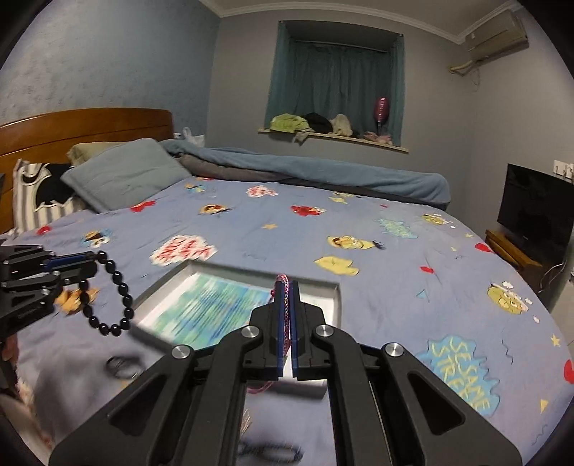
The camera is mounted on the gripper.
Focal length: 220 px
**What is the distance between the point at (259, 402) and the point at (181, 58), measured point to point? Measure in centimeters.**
~247.1 centimeters

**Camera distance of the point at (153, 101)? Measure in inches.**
~53.1 inches

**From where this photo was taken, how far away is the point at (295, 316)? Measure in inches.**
~3.6 inches

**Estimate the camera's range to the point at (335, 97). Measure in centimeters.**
~238.5 centimeters

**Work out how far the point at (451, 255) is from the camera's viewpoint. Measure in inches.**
~20.4 inches

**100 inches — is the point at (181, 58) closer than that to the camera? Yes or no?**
Yes

